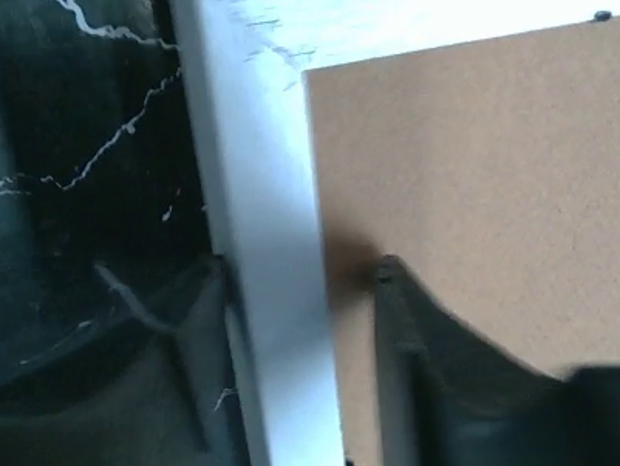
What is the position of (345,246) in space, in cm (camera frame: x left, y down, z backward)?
(-0.8, 0.3, -15.8)

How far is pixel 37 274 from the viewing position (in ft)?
0.48

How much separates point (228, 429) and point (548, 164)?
0.11 meters

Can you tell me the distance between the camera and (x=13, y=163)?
135mm

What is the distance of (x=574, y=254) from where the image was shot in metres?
0.19

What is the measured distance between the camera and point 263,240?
139mm

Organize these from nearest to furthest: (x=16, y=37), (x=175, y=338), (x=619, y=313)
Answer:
(x=175, y=338), (x=16, y=37), (x=619, y=313)

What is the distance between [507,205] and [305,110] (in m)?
0.07

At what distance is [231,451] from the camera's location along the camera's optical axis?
0.596 ft

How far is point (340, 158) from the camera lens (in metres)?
0.15

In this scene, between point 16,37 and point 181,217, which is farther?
point 181,217

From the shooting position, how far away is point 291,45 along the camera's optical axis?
125 mm

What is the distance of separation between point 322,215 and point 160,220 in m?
0.04

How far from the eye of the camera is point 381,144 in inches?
5.94

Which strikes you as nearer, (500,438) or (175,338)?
(500,438)

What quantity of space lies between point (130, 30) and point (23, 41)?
2.0 cm

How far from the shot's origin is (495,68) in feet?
0.51

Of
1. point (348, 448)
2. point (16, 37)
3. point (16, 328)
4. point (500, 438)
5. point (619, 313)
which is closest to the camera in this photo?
point (500, 438)

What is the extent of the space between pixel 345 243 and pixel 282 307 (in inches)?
0.88

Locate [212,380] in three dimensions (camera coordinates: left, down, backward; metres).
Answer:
(0.018, 0.027, -0.124)

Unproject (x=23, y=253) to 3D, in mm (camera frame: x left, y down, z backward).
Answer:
(60, 4, -143)

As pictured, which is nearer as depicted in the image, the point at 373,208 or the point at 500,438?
the point at 500,438

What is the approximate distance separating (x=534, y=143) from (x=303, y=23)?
0.243ft
